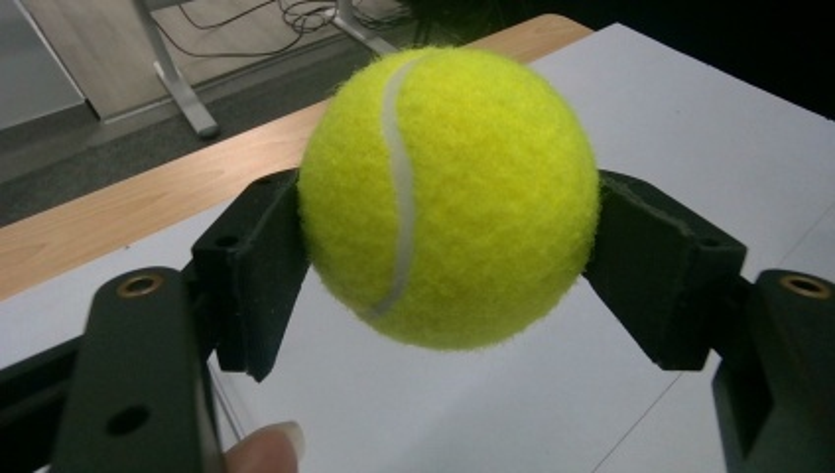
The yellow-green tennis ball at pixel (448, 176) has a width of 6.7 cm.
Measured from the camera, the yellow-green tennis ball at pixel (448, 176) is 8.0 cm away.
